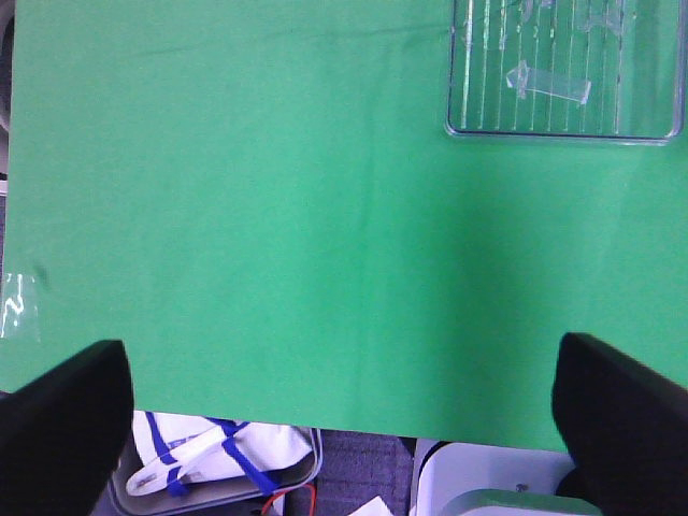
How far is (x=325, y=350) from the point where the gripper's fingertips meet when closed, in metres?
0.257

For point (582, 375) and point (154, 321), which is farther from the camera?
point (154, 321)

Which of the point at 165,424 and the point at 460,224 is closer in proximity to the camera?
the point at 460,224

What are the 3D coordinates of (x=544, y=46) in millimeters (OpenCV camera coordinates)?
(138, -128, 364)

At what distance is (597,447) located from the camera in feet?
0.345

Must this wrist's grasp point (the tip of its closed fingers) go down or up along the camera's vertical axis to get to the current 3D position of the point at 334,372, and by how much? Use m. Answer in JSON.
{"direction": "down", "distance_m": 0.065}

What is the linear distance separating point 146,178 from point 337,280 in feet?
0.512

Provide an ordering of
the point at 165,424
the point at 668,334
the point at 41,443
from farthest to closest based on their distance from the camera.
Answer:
the point at 165,424
the point at 668,334
the point at 41,443

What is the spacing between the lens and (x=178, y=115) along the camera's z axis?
1.264 feet

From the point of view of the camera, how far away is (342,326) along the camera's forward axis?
0.372 m

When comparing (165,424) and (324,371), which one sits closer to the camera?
(324,371)

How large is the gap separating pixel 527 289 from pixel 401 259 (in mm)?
87

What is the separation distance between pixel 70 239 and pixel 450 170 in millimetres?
278

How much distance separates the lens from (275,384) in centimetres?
37.4

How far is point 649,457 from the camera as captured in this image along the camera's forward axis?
0.291 ft

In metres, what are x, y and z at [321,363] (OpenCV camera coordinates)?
(-0.014, 0.091, 0.372)

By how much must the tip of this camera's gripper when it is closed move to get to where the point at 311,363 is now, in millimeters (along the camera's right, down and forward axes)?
(-21, 59, 252)

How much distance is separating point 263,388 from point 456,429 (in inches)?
5.33

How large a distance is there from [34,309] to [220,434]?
19.32 inches

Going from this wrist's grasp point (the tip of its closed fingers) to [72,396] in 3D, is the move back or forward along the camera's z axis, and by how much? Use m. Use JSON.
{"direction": "back", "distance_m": 0.025}

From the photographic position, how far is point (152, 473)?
0.815m

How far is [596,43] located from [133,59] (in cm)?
32.4

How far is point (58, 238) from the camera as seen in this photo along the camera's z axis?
390 mm

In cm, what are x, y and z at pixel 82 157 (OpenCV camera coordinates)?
(-18.9, -5.6, 39.0)

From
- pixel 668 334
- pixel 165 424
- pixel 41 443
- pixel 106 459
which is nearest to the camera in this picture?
pixel 41 443

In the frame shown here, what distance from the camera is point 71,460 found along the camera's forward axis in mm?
96

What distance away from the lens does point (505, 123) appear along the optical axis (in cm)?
36.4
